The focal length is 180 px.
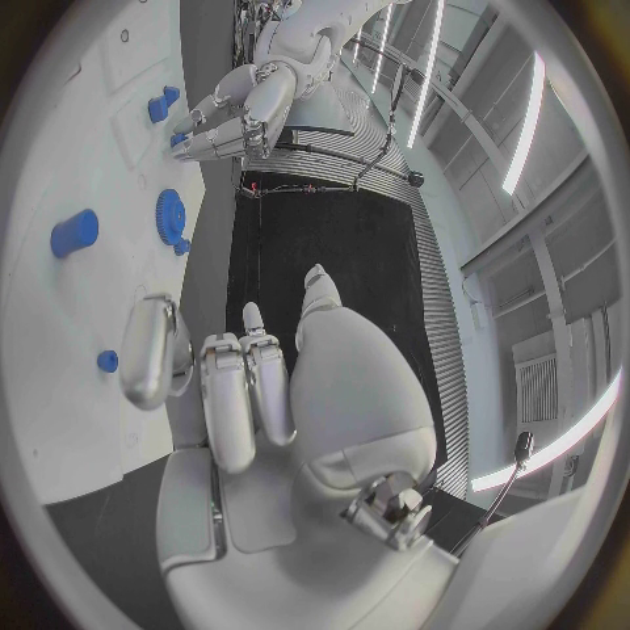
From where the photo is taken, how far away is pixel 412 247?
1.261 metres

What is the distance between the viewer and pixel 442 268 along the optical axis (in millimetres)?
1419

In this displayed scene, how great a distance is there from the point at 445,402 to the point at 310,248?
1.389m

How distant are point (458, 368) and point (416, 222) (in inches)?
45.23

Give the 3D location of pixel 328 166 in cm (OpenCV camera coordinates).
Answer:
(14.2, -87.0, 111.9)

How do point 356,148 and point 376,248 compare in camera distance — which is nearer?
point 376,248

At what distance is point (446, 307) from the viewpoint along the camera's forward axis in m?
1.314

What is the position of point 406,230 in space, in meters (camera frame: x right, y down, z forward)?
(0.791, -0.553, 1.261)

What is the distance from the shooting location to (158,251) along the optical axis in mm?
173

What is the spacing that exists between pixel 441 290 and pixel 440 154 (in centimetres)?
220.9

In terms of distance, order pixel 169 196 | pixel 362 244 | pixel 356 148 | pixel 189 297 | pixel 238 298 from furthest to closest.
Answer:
pixel 356 148
pixel 362 244
pixel 238 298
pixel 189 297
pixel 169 196

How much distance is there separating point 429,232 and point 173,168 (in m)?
1.984

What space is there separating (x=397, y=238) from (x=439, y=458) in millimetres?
1414

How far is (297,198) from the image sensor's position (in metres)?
1.028

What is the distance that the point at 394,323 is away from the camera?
43.40 inches

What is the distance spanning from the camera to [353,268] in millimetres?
1065

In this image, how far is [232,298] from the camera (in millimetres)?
859

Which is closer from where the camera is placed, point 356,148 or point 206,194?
point 206,194

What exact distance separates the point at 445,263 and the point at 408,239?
0.594 m

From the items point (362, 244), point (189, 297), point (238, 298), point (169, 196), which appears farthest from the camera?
point (362, 244)

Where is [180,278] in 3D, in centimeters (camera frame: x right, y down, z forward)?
(-21.2, -4.7, 24.5)

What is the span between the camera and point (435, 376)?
111.9 cm

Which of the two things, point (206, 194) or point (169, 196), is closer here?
point (169, 196)
